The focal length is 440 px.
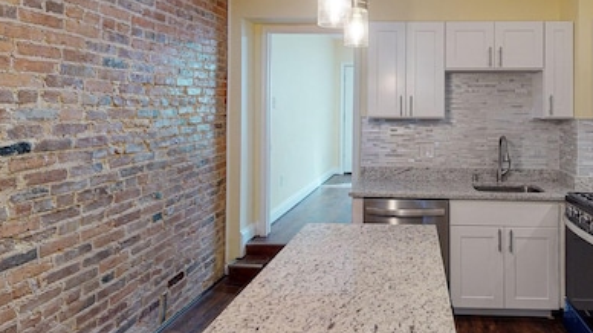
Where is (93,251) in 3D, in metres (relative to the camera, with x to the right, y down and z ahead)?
(-0.98, 0.42, 2.45)

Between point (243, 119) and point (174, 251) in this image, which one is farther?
point (243, 119)

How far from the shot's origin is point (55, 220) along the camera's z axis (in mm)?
2207

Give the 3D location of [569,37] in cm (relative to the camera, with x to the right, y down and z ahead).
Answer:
(205, -97, 298)

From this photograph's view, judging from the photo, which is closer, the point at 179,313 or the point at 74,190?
the point at 74,190

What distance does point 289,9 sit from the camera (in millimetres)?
3724

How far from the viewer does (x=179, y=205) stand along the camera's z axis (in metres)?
3.22

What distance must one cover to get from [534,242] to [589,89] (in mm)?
1206

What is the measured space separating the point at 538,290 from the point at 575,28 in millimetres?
1938

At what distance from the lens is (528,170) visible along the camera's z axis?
11.2ft

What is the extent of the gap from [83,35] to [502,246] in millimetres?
2804

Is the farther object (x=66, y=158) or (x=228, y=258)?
(x=228, y=258)

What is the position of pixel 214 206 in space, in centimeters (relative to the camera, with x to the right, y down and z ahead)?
(-62, 32, 375)

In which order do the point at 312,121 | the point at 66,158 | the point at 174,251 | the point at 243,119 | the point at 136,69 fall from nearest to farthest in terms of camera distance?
the point at 66,158 < the point at 136,69 < the point at 174,251 < the point at 243,119 < the point at 312,121

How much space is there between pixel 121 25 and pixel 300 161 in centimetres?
396

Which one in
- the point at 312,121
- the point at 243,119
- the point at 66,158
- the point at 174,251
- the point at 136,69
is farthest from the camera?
the point at 312,121

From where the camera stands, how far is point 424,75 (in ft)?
10.9

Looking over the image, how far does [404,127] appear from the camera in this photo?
12.0ft

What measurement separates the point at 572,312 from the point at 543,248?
0.43 metres

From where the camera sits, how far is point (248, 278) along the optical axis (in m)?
3.96

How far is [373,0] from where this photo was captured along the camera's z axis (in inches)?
140

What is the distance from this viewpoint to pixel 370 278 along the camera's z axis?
1478 mm

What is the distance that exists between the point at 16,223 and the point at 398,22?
2.74 metres
